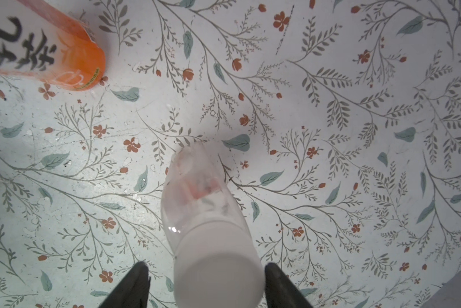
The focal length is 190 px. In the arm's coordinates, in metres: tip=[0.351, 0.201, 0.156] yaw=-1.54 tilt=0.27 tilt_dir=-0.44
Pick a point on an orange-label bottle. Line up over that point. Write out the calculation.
Orange-label bottle: pixel (7, 36)
Going straight down, the gripper lands at: (192, 183)
Error right in the picture ≈ -0.092 m
Error up in the picture ≈ 0.104 m
Picture right, in the arm's axes = (cos(yaw), sin(yaw)) = (cos(-1.54), sin(-1.54)) = (0.031, -1.000)
Picture up, in the arm's axes = (-sin(yaw), cos(yaw)) = (1.000, 0.031)
Move = error right * picture right + error up * picture up = -0.092 * (0.031, -1.000) + 0.104 * (1.000, 0.031) = (0.101, 0.095) m
Goal = tip + move = (0.351, 0.201) + (0.101, 0.095) = (0.452, 0.296) m
Length of the move = sqrt(0.101^2 + 0.095^2) = 0.139 m
Lined up before the move (within 0.02 m)? 0.139 >= 0.02, so no
